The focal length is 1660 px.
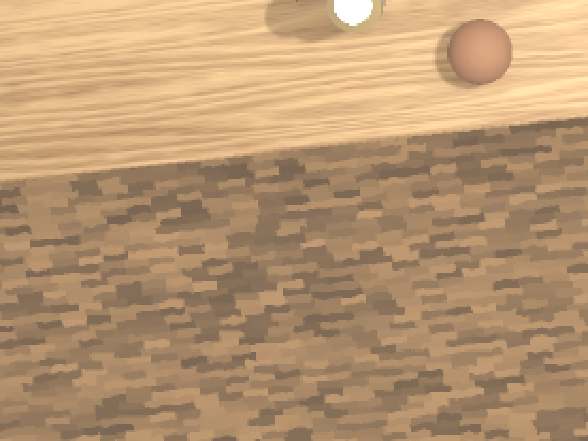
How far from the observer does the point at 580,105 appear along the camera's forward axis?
4.807 feet

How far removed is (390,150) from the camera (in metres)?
2.306

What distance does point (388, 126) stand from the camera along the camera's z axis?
1.481 metres

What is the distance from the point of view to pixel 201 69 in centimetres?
148.5

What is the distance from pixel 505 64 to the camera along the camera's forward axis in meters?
1.421

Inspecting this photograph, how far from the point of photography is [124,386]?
2386 millimetres
